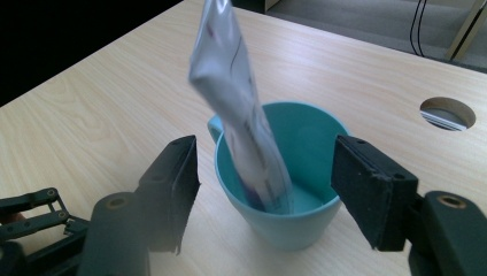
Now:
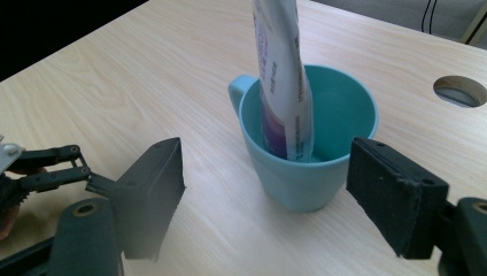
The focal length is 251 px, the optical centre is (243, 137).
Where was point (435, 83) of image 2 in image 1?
[422, 105]
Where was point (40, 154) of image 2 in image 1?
[13, 202]
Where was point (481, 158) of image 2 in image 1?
[472, 184]
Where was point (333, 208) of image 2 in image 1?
[322, 245]
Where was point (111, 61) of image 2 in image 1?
[98, 91]
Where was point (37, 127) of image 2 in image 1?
[20, 162]
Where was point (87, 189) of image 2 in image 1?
[65, 233]
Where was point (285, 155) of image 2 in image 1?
[261, 205]
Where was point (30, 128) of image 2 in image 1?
[13, 164]
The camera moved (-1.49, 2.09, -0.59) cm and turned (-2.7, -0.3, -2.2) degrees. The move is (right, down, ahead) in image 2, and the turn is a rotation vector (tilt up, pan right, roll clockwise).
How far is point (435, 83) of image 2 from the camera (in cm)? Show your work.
In image 1: (422, 105)
Lens distortion: small
With the camera's turn undone = (422, 105) rotated by (2.7, 0.3, 2.2) degrees = (427, 100)
Parallax in y = 100 - 83 = 17 px
Pixels from centre = 100 - 137 = -37 px
Depth = (focal length · move down - pixels from centre · move ahead) / parallax = (251 · 2.09 - (-37) · (-0.59)) / 17 = (524.59 - 21.83) / 17 = 502.76 / 17 = 29.6 cm
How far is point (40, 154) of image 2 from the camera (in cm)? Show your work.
In image 1: (13, 202)
Lens distortion: small
With the camera's turn undone = (13, 202) rotated by (2.7, 0.3, 2.2) degrees = (16, 181)
Parallax in y = 181 - 154 = 27 px
Pixels from centre = 181 - 137 = 44 px
Depth = (focal length · move down - pixels from centre · move ahead) / parallax = (251 · 2.09 - 44 · (-0.59)) / 27 = (524.59 - (-25.96)) / 27 = 550.55 / 27 = 20.4 cm
